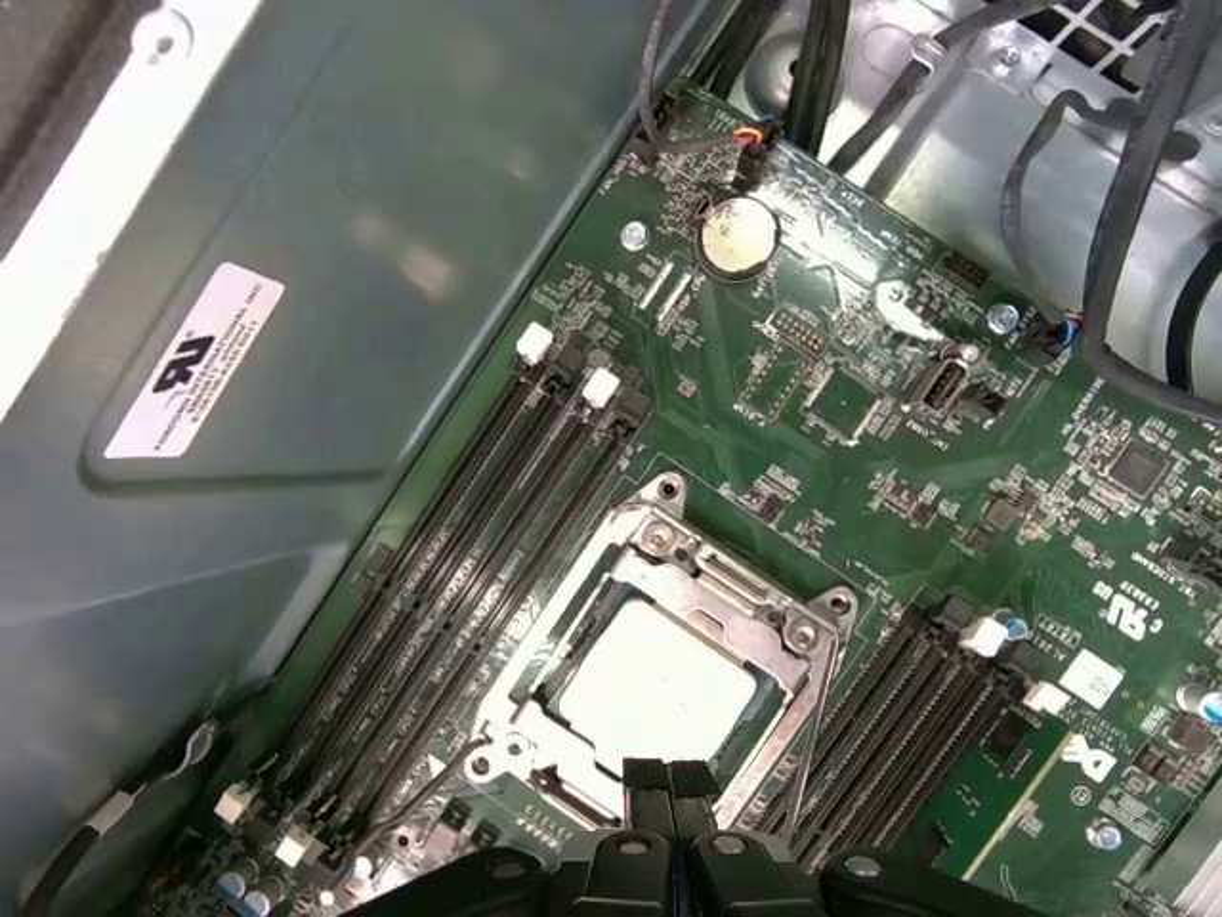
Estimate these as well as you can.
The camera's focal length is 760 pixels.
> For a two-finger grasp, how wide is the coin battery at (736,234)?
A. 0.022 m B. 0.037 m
A. 0.022 m
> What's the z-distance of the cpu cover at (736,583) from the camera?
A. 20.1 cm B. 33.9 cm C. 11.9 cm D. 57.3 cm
A. 20.1 cm
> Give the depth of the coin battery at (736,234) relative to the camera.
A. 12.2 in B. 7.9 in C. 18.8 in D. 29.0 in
B. 7.9 in
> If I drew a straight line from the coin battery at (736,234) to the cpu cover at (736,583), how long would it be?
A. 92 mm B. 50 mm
A. 92 mm
